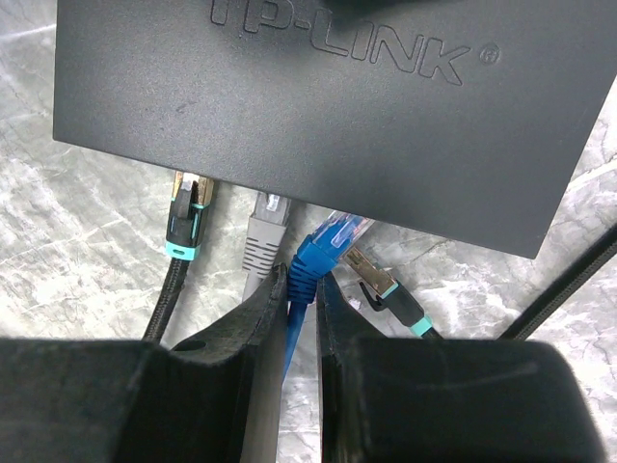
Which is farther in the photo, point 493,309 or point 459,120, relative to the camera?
point 493,309

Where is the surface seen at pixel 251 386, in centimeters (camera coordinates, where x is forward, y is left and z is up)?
(6.7, 1.2, -2.8)

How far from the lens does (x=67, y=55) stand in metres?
0.111

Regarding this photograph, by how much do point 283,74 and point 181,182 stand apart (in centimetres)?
5.0

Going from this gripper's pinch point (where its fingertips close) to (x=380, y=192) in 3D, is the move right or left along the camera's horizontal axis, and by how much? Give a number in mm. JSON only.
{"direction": "right", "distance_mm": 25}

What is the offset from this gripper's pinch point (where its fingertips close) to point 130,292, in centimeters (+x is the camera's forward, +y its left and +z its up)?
(1.1, 7.4, -0.8)

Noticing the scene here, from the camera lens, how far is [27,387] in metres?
0.032

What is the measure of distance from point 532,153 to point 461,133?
2.2cm

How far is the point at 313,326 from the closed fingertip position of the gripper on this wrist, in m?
0.025

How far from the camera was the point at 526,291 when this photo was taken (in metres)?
0.150

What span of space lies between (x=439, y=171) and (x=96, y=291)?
146 millimetres

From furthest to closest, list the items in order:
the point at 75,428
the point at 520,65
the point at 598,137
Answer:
1. the point at 598,137
2. the point at 520,65
3. the point at 75,428

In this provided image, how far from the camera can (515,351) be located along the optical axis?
0.110 ft

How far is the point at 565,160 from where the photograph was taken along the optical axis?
0.110 metres

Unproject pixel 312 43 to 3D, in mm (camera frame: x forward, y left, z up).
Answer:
(106, 1, 52)

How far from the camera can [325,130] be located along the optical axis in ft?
0.370

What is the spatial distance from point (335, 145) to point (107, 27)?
0.074m

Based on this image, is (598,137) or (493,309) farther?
(493,309)

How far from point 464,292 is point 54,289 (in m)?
0.173

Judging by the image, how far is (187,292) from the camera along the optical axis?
15.9cm

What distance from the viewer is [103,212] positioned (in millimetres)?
151

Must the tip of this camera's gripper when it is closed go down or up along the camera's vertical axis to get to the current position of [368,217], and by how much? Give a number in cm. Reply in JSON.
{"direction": "up", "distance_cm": 2.2}

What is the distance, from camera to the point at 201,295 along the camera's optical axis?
15.9cm

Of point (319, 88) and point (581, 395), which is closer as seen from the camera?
point (581, 395)

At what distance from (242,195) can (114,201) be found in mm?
52

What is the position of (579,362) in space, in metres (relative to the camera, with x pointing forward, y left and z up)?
(0.158, -0.111, -0.056)

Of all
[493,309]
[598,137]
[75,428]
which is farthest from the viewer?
[493,309]
